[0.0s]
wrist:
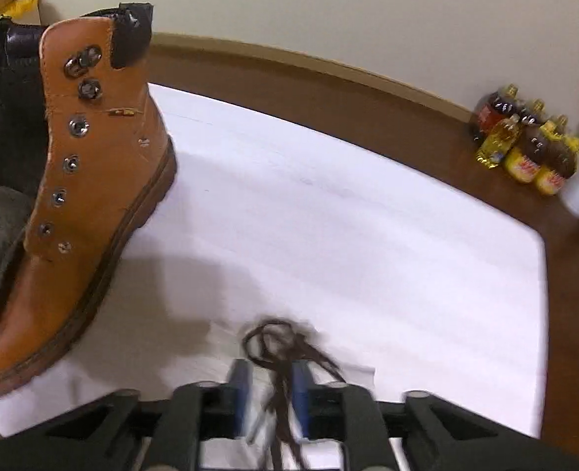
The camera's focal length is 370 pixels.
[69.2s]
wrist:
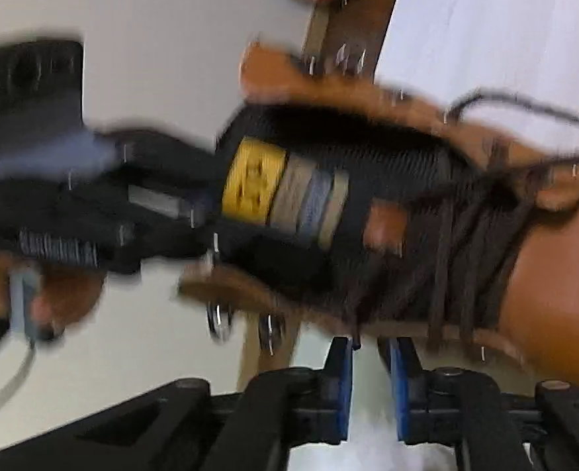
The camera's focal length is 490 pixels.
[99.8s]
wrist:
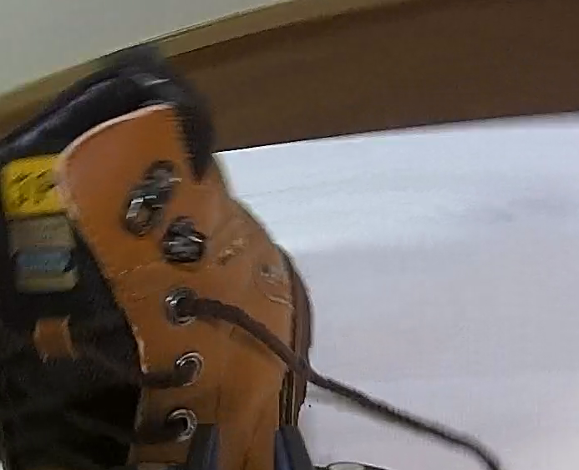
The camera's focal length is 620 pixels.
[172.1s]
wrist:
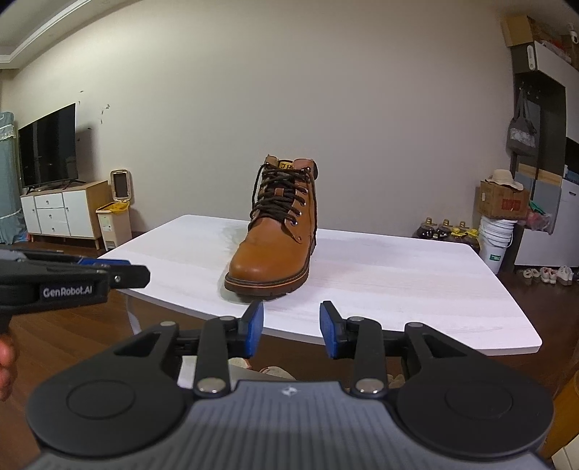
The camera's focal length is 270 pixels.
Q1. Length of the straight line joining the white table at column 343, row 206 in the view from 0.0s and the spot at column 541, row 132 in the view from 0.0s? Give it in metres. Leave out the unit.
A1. 1.42

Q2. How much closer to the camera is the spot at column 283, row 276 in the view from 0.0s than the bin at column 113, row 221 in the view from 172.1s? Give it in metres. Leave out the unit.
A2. 1.58

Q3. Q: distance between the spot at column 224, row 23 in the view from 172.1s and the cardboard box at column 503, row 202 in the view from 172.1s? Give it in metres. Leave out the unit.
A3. 2.42

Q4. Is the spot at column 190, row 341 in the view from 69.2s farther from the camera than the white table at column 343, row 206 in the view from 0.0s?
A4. yes

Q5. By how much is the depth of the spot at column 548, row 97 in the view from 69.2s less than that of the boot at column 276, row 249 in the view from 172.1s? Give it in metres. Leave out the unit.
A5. 0.11

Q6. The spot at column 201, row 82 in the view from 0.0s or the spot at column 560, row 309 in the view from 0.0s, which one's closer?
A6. spot at column 560, row 309 in the view from 0.0s

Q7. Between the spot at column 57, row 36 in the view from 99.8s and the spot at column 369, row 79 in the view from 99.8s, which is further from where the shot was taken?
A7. spot at column 57, row 36 in the view from 99.8s

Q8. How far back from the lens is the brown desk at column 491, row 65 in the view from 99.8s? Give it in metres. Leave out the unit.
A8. 1.40

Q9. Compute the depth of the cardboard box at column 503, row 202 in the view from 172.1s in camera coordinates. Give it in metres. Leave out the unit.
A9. 1.51

